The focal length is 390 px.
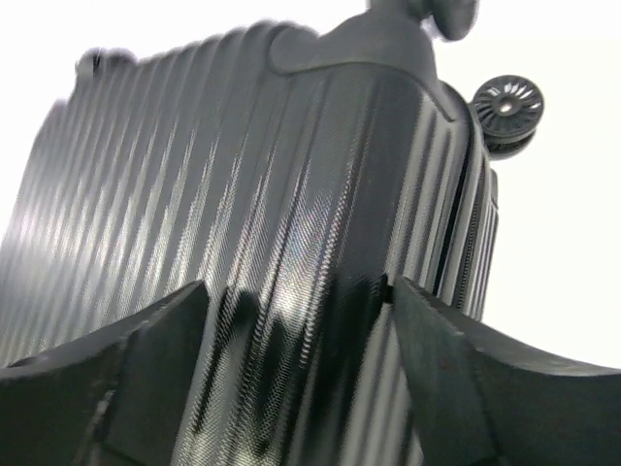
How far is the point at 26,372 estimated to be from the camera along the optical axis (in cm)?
6.1

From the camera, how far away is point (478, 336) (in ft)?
0.28

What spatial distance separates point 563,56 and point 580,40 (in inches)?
0.63

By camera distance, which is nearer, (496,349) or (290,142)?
(496,349)

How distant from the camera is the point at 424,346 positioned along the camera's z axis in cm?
10.5

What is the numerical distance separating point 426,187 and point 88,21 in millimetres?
518

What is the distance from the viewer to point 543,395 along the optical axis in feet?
0.17

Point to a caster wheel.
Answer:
[506,106]

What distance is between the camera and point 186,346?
12.2 centimetres

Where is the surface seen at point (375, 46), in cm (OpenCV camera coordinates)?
(2.4, -7.2, 14.5)

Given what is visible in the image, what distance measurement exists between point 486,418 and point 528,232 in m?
0.27

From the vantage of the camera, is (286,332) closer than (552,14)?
Yes

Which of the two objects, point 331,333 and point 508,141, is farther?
point 508,141

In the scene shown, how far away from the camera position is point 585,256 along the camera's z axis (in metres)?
0.27

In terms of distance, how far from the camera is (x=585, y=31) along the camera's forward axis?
0.30 metres

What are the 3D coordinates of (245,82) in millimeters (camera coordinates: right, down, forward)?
(-31, -70, 173)

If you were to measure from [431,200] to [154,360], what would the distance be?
0.11 metres

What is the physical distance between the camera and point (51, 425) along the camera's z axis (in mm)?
61
